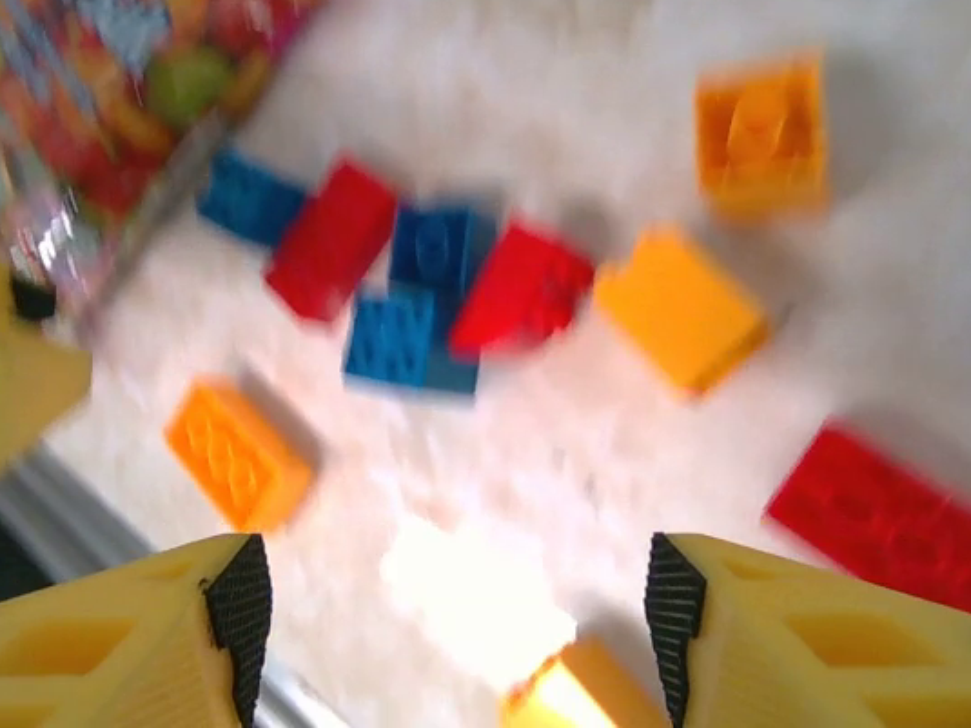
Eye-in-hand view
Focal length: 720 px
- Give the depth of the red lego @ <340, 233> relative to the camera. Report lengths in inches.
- Approximately 11 in.
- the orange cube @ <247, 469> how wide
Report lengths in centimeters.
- About 4 cm.
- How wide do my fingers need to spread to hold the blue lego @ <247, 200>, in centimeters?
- The blue lego @ <247, 200>: about 4 cm.
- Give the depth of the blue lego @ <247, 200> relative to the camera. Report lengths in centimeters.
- Around 28 cm.
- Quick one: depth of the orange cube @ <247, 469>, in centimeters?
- Close to 27 cm.
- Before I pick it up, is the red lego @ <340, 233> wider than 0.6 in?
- yes
